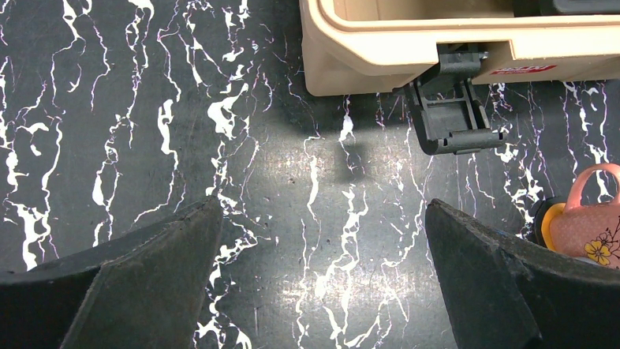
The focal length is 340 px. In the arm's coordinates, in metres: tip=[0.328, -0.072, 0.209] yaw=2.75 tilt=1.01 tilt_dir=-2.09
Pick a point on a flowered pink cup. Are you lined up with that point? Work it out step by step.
Flowered pink cup: at (614, 232)
Going straight down, the gripper lands at: (286, 203)
Error right in the picture ≈ 0.283 m
Error up in the picture ≈ -0.026 m
Picture right, in the arm's axes = (cos(yaw), sin(yaw)) = (cos(2.75), sin(2.75)) = (-0.924, 0.382)
Picture up, in the arm's axes = (-sin(yaw), cos(yaw)) = (-0.382, -0.924)
Move = error right × picture right + error up × picture up = 0.283 × (-0.924, 0.382) + (-0.026) × (-0.382, -0.924) = (-0.252, 0.132) m
New position = tip + move = (0.328, -0.072) + (-0.252, 0.132) = (0.076, 0.060) m
Distance to move = √((-0.252)² + 0.132²) = 0.284 m
Lined up (within 0.02 m)? 0.284 ≥ 0.02, so no
